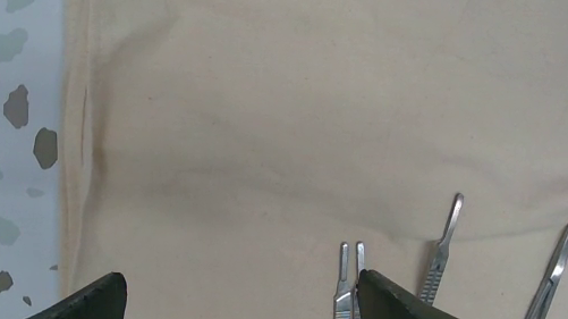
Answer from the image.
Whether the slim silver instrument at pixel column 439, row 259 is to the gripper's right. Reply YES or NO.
YES
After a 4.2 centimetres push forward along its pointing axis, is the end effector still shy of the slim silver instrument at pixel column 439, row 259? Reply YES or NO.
YES
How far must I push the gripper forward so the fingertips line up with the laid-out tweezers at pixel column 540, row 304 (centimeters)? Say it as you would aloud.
Five centimetres
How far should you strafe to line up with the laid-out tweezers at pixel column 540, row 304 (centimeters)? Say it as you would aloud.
Right by eighteen centimetres
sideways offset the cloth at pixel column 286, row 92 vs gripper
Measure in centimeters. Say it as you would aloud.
Right by two centimetres
